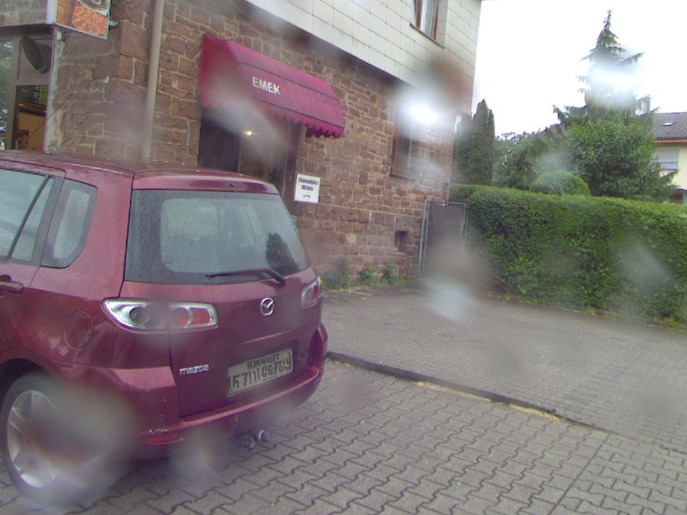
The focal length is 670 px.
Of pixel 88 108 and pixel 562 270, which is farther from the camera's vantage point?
pixel 562 270

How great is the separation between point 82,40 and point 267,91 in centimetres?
221

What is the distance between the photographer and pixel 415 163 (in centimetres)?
1393

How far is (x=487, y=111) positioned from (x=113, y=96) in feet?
111

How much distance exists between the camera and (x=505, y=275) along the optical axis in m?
12.9

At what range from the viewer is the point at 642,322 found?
449 inches

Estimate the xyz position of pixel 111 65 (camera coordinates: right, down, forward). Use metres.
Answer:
(-2.59, -2.08, 7.61)

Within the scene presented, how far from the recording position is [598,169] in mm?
17722

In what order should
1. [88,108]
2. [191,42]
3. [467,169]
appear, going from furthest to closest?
[467,169]
[191,42]
[88,108]

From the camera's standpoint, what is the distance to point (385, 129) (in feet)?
41.3

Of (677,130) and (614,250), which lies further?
(677,130)

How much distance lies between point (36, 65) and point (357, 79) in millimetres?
5099

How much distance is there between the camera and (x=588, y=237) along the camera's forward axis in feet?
39.6

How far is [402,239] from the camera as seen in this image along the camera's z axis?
13.8m

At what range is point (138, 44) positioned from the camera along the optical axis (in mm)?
7722

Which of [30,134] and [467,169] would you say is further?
[467,169]

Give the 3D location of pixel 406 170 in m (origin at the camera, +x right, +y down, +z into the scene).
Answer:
(1.35, -1.78, 13.98)

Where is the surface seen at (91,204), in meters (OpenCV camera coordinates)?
(-1.23, -0.25, 3.38)

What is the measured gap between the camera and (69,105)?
8.01 m

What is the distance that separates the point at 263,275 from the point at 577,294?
10.0 m

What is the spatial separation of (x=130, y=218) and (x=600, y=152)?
1678cm

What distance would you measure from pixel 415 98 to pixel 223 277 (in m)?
10.9

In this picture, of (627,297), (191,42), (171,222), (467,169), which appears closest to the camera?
(171,222)
